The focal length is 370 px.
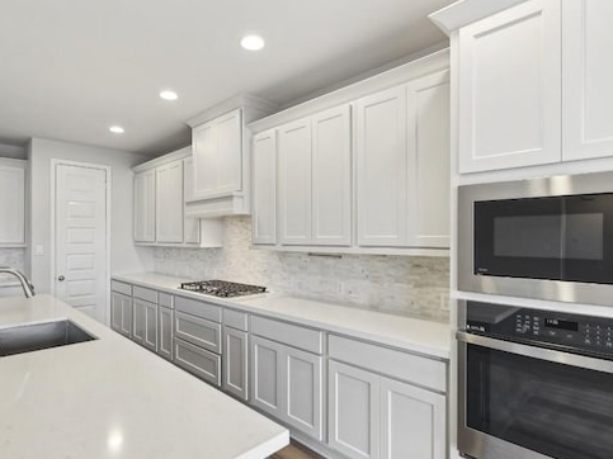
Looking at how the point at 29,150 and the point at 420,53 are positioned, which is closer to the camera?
the point at 420,53

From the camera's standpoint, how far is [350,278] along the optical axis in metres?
2.90

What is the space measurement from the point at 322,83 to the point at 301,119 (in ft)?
1.29

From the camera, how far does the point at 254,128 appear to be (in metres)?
3.21

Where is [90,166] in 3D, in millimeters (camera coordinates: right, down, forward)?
(-2813, -816, 4755)

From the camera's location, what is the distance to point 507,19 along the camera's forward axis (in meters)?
1.55

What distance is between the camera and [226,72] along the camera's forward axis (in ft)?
9.01

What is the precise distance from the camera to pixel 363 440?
2.07 meters

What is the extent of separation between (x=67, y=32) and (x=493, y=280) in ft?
8.58

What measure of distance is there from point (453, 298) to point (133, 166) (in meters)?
4.82

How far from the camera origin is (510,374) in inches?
59.7

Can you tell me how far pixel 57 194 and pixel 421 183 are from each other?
436 cm

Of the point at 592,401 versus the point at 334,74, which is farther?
the point at 334,74

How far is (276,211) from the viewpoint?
3.04 metres

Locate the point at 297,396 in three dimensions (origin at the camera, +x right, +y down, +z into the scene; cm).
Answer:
(-6, 109, 243)

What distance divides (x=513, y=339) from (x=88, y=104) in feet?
12.0

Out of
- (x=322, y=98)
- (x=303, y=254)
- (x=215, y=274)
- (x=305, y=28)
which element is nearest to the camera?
(x=305, y=28)

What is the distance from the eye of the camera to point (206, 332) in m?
3.25

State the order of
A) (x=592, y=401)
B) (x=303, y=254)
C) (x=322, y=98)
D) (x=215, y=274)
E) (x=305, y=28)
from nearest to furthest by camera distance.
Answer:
(x=592, y=401) → (x=305, y=28) → (x=322, y=98) → (x=303, y=254) → (x=215, y=274)

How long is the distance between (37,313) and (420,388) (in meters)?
2.42

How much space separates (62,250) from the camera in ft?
14.7

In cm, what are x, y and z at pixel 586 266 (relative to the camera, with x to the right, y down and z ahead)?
(98, 13, 136)
